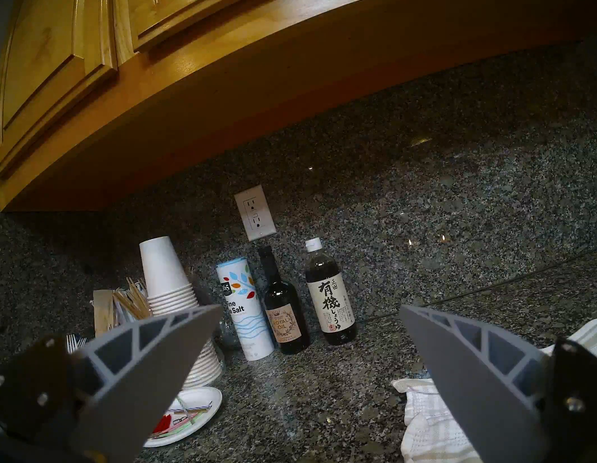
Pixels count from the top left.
**Which one is deeper in the image, the point at 447,161 or the point at 81,118?**
The point at 447,161

**Between the point at 81,118 and the point at 271,311, how far is it?**
Approximately 0.460 metres

**Which one is deeper in the image, the point at 352,91 or the point at 220,205?**
The point at 220,205

**How far is the point at 427,305 from where the picture was taken?**
Approximately 0.544 metres

**How much distance separates the camera from the point at 260,252?**
Approximately 0.553 metres

